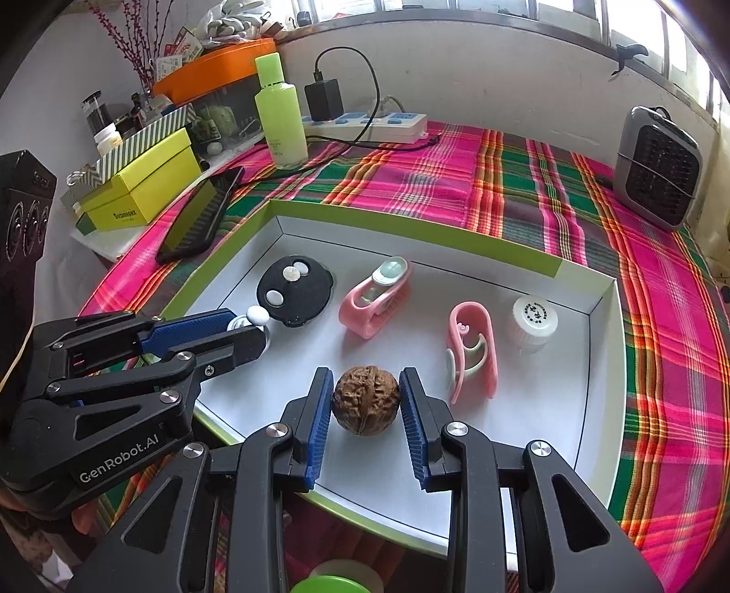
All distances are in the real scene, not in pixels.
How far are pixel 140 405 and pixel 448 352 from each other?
0.129 meters

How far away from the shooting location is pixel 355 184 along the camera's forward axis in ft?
0.851

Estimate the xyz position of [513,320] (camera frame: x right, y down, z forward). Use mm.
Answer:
(76, 7, 126)

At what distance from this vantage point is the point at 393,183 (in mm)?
250

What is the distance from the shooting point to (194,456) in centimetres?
6.1

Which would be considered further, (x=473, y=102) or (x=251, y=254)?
(x=473, y=102)

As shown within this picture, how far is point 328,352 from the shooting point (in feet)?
0.494

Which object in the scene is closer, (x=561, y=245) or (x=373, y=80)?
(x=561, y=245)

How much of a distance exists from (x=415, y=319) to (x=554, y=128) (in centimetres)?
48.6

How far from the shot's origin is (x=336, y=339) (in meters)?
0.155

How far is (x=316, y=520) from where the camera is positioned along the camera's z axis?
0.323ft

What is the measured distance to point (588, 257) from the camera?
0.167 metres

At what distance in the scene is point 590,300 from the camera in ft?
0.418

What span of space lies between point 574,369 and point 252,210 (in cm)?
29.9

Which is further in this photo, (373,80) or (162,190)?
(373,80)

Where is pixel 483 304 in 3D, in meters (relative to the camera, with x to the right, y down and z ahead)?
(0.071, -0.001, 0.154)

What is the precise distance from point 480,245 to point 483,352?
61 millimetres

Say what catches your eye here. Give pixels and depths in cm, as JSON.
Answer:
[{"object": "plaid-clothed counter", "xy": [525, 183], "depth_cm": 23.8}, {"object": "white cap", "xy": [534, 322], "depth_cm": 12.1}, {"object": "white tray", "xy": [589, 292], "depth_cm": 12.4}, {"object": "walnut", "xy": [365, 399], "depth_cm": 10.7}]
